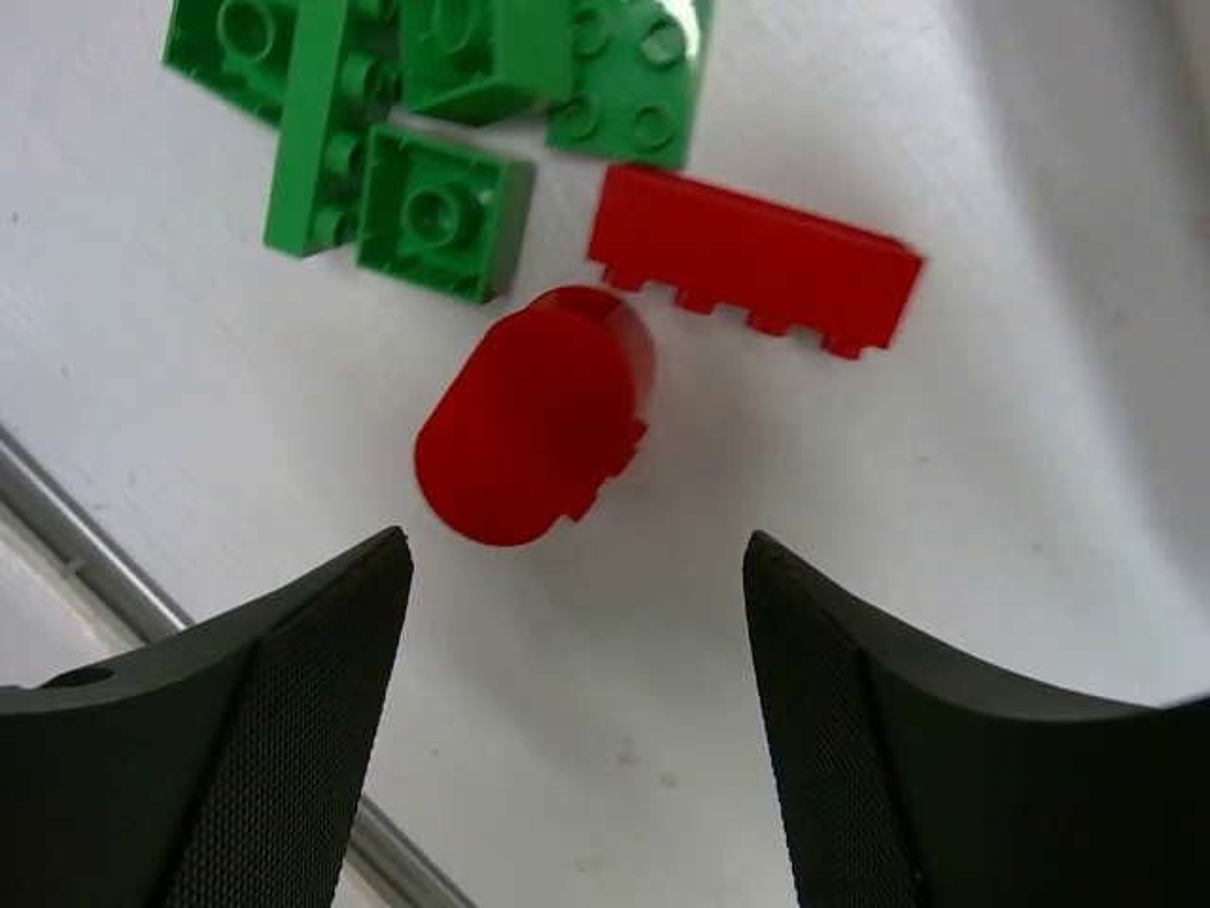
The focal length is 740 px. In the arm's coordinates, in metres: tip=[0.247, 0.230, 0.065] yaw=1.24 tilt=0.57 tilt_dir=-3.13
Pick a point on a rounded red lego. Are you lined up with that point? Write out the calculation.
Rounded red lego: at (532, 426)
Where the gripper would land: (602, 498)
Gap right in the image: about -0.015 m
Gap up in the image: about 0.018 m
Image right, in the arm's axes = (cos(yaw), sin(yaw)) = (cos(1.24), sin(1.24)) = (0.325, 0.946)
Image up, in the arm's axes = (-sin(yaw), cos(yaw)) = (-0.946, 0.325)
Move = gap right * image right + gap up * image up = -0.015 * (0.325, 0.946) + 0.018 * (-0.946, 0.325) = (-0.022, -0.008) m
New position = tip + move = (0.247, 0.230) + (-0.022, -0.008) = (0.225, 0.222) m
Distance to move = sqrt((-0.022)^2 + (-0.008)^2) = 0.023 m
Lined up (within 0.02 m)? 0.023 >= 0.02, so no
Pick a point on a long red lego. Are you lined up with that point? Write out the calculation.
Long red lego: at (757, 256)
Where the gripper would land: (602, 498)
Gap right in the image: about 0.031 m
Gap up in the image: about 0.056 m
Image right, in the arm's axes = (cos(yaw), sin(yaw)) = (cos(1.24), sin(1.24)) = (0.325, 0.946)
Image up, in the arm's axes = (-sin(yaw), cos(yaw)) = (-0.946, 0.325)
Move = gap right * image right + gap up * image up = 0.031 * (0.325, 0.946) + 0.056 * (-0.946, 0.325) = (-0.043, 0.048) m
New position = tip + move = (0.247, 0.230) + (-0.043, 0.048) = (0.204, 0.278) m
Distance to move = sqrt((-0.043)^2 + 0.048^2) = 0.064 m
Lined up (within 0.02 m)? 0.064 >= 0.02, so no
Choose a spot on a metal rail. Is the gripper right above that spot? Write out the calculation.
Metal rail: at (114, 570)
Where the gripper would land: (602, 498)
Gap right in the image: about -0.178 m
Gap up in the image: about -0.057 m
Image right, in the arm's axes = (cos(yaw), sin(yaw)) = (cos(1.24), sin(1.24)) = (0.325, 0.946)
Image up, in the arm's axes = (-sin(yaw), cos(yaw)) = (-0.946, 0.325)
Move = gap right * image right + gap up * image up = -0.178 * (0.325, 0.946) + (-0.057) * (-0.946, 0.325) = (-0.004, -0.187) m
New position = tip + move = (0.247, 0.230) + (-0.004, -0.187) = (0.243, 0.043) m
Distance to move = sqrt((-0.004)^2 + (-0.187)^2) = 0.187 m
Lined up (within 0.02 m)? 0.187 >= 0.02, so no
